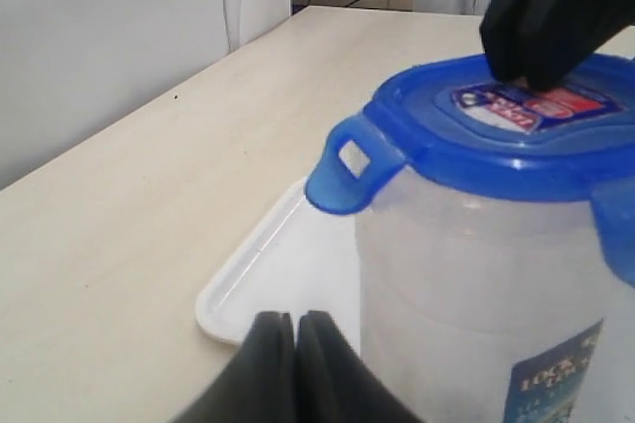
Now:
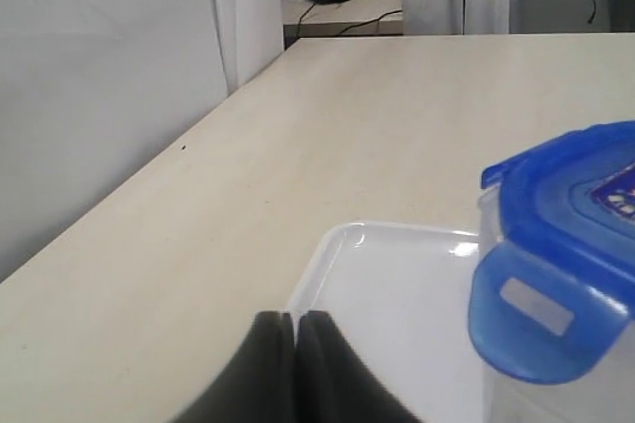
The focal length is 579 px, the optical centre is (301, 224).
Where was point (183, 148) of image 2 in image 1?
[175, 97]
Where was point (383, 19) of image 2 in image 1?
out of view
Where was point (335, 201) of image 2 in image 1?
[312, 157]
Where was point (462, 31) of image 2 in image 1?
[471, 12]
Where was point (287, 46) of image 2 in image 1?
[294, 12]
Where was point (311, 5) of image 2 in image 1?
out of view
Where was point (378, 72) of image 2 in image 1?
[378, 44]
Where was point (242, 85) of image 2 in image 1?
[244, 45]
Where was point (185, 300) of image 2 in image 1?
[152, 233]
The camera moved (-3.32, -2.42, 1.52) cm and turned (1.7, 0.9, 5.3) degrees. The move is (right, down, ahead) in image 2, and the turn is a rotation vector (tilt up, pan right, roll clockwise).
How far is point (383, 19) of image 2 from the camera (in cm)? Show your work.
In image 1: out of view, so can't triangulate
Estimated depth ≈ 102.3 cm
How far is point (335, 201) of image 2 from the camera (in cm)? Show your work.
In image 1: (312, 157)
Lens distortion: small
Without the rotation = (312, 157) rotated by (-1.7, -0.9, -5.3) degrees = (297, 174)
Parallax in x = 297 - 335 = -38 px
Pixels from centre = 297 - 301 = -4 px
Depth = (focal length × move right - pixels from centre × move ahead) / parallax = (579 × (-3.32) - (-4) × 1.52) / (-38) = (-1922.28 - (-6.08)) / (-38) = -1916.2 / (-38) = 50.4 cm
